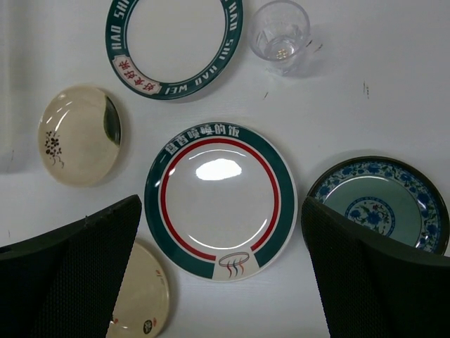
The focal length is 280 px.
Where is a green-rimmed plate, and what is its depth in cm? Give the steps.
Pixel: (221, 202)
Edges: (165, 146), (275, 257)
Span in pixels = √((275 − 165)² + (257 − 146)²) = 156 px
Physical span ≈ 19.6 cm
Depth = focal length × physical span ÷ span in pixels = 280 × 19.6 ÷ 156 = 35.2 cm
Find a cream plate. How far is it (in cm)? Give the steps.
Pixel: (80, 130)
Edges: (79, 86), (79, 186)
Span in pixels = 186 − 86 = 100 px
Physical span ≈ 14.9 cm
Depth = focal length × physical span ÷ span in pixels = 280 × 14.9 ÷ 100 = 41.7 cm
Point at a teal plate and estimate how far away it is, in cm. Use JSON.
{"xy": [380, 193], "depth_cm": 31.2}
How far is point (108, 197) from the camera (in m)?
0.406
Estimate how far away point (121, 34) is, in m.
0.392
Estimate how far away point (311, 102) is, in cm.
33.7
